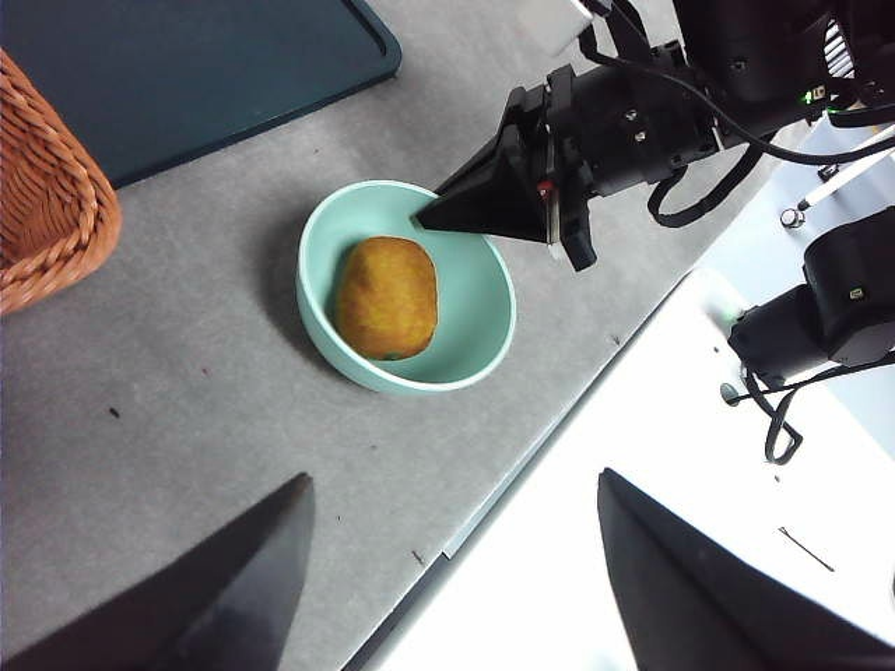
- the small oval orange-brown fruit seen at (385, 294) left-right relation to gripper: Left.
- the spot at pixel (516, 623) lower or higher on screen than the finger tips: Lower.
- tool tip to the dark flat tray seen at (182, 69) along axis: 298mm.
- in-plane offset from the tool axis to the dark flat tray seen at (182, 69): 162mm to the left, 87mm up.
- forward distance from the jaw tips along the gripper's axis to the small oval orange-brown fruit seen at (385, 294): 205mm.
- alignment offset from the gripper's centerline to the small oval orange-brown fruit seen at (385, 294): 38mm to the left, 22mm down.
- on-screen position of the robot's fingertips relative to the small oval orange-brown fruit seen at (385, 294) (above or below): Below.
